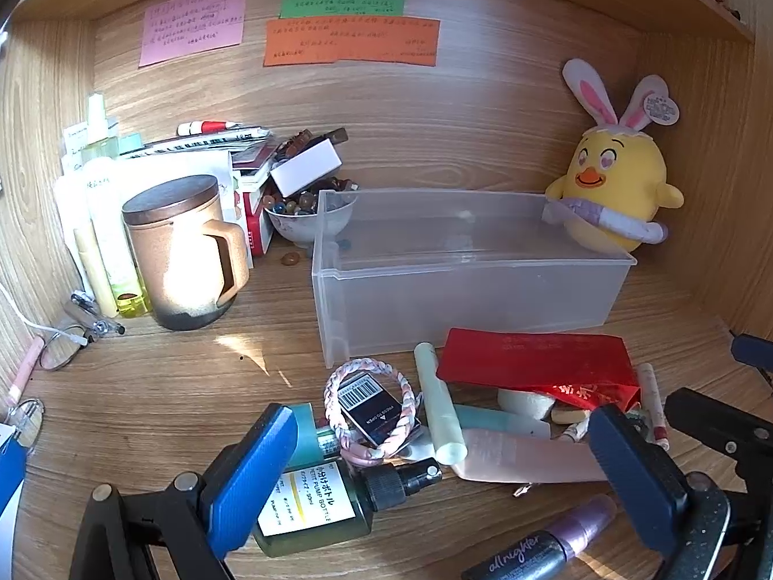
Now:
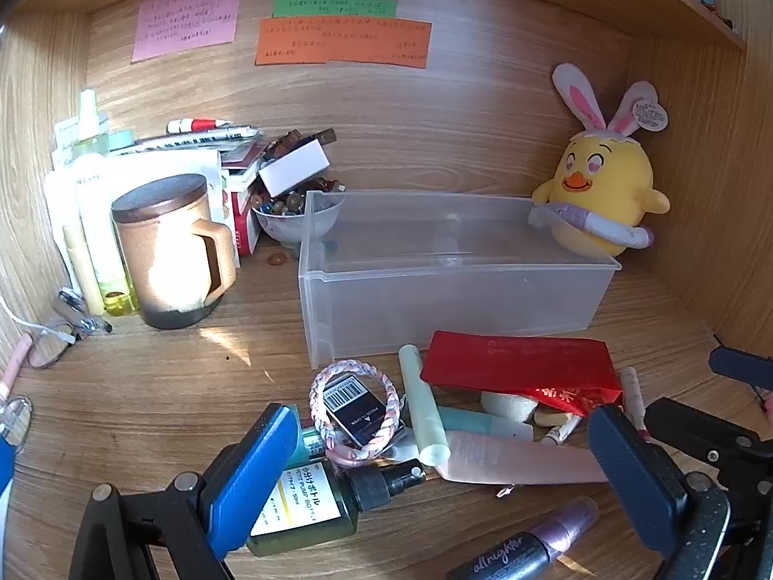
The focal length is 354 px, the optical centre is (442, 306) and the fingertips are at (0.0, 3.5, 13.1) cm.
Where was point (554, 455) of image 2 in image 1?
[571, 453]
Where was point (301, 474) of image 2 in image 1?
[315, 473]
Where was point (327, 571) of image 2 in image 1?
[340, 572]
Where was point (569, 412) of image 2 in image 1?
[586, 409]
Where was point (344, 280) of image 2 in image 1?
[359, 278]
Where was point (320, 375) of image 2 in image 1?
[334, 374]
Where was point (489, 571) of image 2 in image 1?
[505, 570]
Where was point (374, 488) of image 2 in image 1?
[389, 487]
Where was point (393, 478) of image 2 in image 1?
[408, 477]
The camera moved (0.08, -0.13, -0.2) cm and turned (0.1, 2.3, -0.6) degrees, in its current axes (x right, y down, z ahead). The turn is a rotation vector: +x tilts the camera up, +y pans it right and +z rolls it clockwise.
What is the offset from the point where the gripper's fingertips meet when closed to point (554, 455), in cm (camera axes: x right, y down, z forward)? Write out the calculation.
Match in image 1: (571, 453)
Lens distortion: too large to triangulate
Depth ≈ 18.0 cm
Right of the camera ≈ 6.4 cm
Down from the camera ≈ 8.4 cm
Offset = (right, down, depth) - fingertips = (6.4, 8.4, 18.0) - (0.0, 3.5, 13.1) = (6.4, 4.9, 4.9) cm
Is that point where the fingertips would close? no
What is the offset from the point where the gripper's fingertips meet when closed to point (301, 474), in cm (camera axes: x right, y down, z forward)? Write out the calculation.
Match in image 1: (315, 473)
Lens distortion: too large to triangulate
Depth ≈ 13.3 cm
Right of the camera ≈ -6.1 cm
Down from the camera ≈ 7.3 cm
Offset = (right, down, depth) - fingertips = (-6.1, 7.3, 13.3) - (0.0, 3.5, 13.1) = (-6.1, 3.8, 0.2) cm
Is that point where the fingertips would close? no
